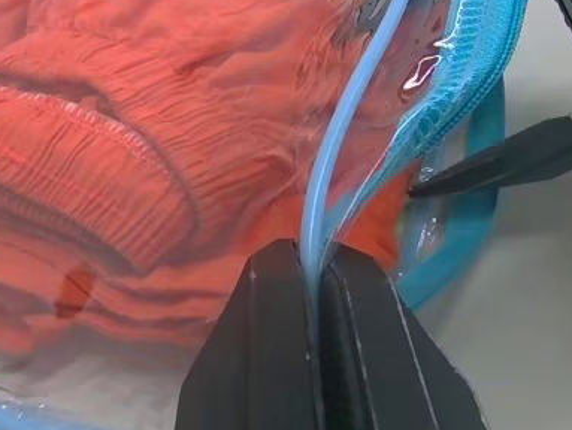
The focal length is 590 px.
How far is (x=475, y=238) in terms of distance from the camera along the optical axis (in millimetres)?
181

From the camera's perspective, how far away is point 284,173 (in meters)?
0.152

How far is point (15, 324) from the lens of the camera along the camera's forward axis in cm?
15.7

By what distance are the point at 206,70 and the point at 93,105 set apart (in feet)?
0.118

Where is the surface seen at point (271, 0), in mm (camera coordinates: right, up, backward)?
(-5, 74, -202)

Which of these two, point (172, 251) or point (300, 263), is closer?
point (300, 263)

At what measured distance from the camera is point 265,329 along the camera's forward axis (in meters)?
0.067

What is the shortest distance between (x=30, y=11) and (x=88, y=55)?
42mm

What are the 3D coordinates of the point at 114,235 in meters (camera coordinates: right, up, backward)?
(-0.045, -0.005, -0.152)

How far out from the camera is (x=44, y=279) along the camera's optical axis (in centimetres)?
15.8

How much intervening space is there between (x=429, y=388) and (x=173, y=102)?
0.127 m

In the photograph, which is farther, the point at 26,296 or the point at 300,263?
the point at 26,296

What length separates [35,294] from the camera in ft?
0.515

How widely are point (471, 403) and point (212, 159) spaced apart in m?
0.107

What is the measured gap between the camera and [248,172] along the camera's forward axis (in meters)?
0.154

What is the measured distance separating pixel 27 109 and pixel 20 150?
1.4cm

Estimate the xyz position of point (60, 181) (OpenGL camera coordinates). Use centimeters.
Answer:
(-6.1, 0.9, -15.6)

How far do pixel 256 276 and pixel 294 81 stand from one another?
4.24 inches

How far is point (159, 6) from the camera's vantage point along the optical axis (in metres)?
0.201

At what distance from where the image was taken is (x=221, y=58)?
0.184 meters
